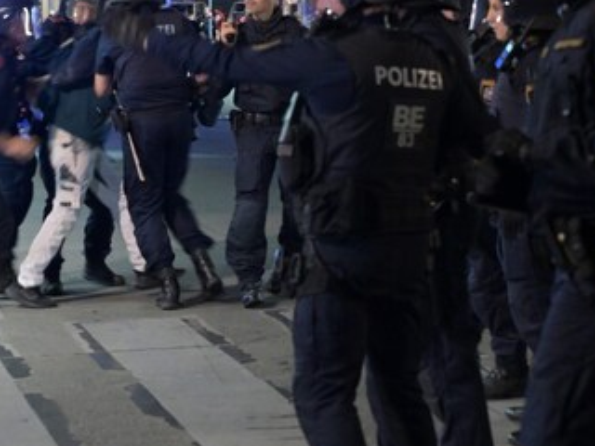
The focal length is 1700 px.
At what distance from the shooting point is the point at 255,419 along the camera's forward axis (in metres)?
7.86

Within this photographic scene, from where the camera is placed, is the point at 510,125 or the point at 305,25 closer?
the point at 305,25

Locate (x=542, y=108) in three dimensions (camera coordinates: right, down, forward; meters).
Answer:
(0.70, -0.33, 4.85)

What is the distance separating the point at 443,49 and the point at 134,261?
244 inches

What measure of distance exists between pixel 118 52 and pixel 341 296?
18.5 ft

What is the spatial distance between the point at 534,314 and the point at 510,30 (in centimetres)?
236

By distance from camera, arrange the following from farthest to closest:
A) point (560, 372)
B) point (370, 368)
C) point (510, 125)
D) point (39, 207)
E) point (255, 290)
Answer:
point (39, 207)
point (255, 290)
point (510, 125)
point (370, 368)
point (560, 372)

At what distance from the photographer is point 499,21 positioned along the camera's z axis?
8.19m

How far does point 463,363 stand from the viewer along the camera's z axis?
19.7 ft

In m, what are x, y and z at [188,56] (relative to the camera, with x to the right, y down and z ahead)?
(-0.35, -0.53, 5.49)

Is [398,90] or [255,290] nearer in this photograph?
[398,90]

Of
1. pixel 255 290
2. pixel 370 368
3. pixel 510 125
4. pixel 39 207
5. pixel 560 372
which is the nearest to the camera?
pixel 560 372

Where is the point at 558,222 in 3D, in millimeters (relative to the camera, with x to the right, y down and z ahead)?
(720, -3, 4677)

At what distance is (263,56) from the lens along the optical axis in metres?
5.23

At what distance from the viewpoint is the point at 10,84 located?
1061cm

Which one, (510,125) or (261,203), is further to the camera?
(261,203)

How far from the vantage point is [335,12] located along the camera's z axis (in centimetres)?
551

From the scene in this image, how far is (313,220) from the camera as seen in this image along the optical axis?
5.33 m

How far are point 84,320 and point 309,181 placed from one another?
530 cm

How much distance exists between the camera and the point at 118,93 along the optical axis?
10803mm

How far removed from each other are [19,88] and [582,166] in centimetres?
675

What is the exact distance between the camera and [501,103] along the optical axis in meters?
7.46

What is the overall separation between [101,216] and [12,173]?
2.41 feet
